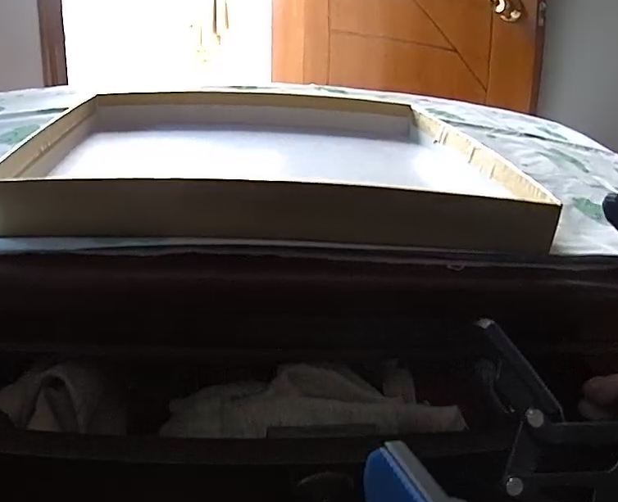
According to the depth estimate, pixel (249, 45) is 303.2cm from the camera.
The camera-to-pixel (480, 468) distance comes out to 18.7cm.
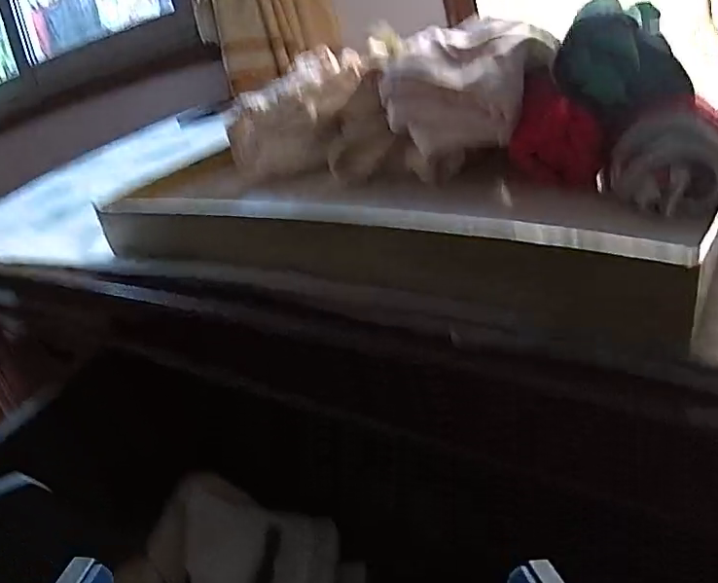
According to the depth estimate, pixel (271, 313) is 24.0cm from the camera.
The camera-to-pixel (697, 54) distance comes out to 243.8cm.
